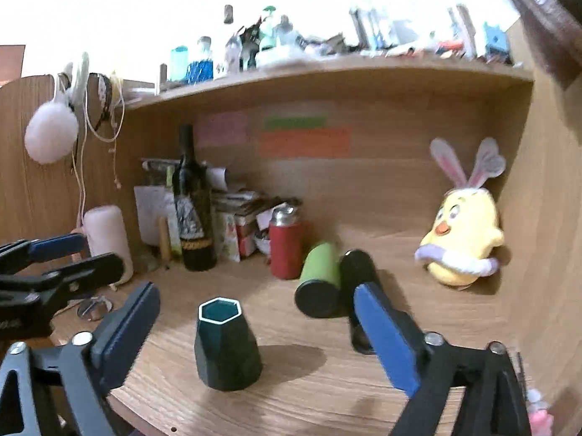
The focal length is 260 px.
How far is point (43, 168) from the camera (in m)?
0.361
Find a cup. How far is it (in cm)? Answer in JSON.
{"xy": [225, 344], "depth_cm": 22.2}
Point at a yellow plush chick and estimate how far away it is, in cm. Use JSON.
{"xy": [457, 247], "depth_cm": 31.8}
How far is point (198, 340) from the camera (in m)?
0.234
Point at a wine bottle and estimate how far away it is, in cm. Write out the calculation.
Position in the image: (190, 186)
Endpoints: (184, 124), (200, 270)
Size in the image = sqrt((200 - 184)**2 + (270 - 124)**2) = 147 px
Real size ~ 29.7 cm
Depth = focal length * real size / size in the image = 260 * 29.7 / 147 = 52.5 cm
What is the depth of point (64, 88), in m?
0.359
